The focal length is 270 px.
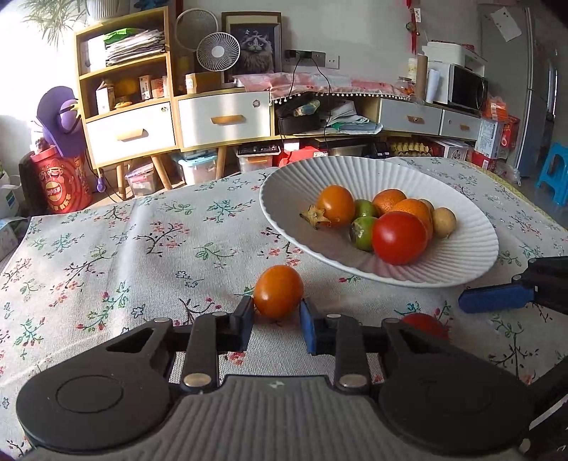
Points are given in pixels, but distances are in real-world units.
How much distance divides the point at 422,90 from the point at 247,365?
1.53 m

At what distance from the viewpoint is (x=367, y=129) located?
3.509 ft

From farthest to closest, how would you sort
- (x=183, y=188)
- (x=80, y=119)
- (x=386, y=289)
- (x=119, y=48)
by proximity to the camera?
(x=80, y=119), (x=119, y=48), (x=183, y=188), (x=386, y=289)

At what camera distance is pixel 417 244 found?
154mm

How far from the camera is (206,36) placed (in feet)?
2.65

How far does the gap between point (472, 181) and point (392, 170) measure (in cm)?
21.1

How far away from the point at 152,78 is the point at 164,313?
3.620 ft

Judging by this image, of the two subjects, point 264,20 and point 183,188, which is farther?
point 264,20

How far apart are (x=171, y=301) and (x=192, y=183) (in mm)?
1011

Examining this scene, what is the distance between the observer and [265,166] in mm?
1127

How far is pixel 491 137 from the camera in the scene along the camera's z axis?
1.21m

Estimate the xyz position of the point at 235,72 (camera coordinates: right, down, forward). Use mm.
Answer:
(-183, -775, 1017)

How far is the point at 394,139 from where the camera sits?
4.016ft

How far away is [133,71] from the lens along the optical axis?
31.35 inches

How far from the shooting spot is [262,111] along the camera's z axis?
951mm

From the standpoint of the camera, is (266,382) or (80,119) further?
(80,119)

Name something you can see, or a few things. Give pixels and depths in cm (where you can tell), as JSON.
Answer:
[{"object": "white ribbed plate", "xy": [284, 184], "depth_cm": 22.9}, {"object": "orange tomato", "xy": [278, 296], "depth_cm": 13.6}, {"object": "red tomato", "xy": [424, 323]}]

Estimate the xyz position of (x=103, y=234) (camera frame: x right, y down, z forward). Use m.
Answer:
(-0.182, -0.009, 0.237)
